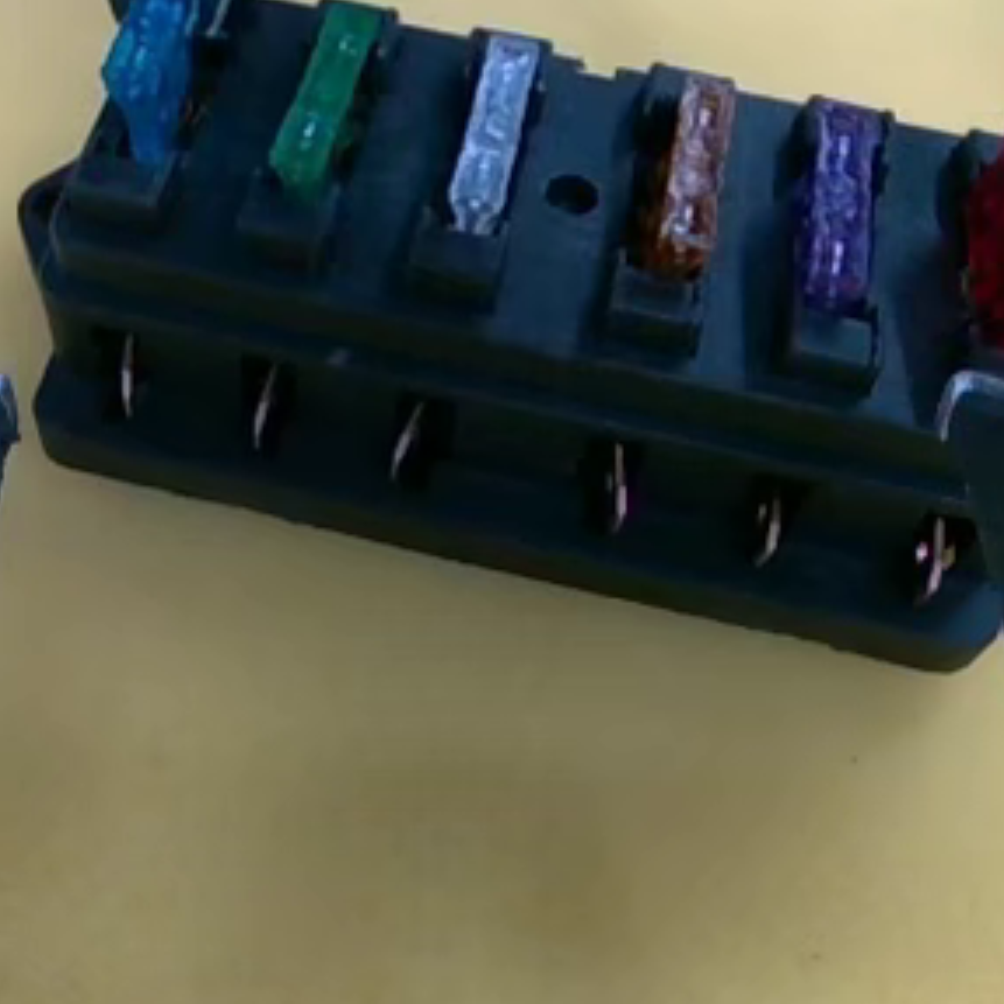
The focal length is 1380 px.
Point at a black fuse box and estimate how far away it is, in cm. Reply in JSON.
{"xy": [519, 404], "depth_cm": 12.0}
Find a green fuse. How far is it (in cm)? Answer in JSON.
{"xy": [309, 134], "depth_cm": 11.9}
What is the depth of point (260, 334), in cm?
12.2
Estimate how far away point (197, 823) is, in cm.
12.0
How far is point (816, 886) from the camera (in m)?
0.12
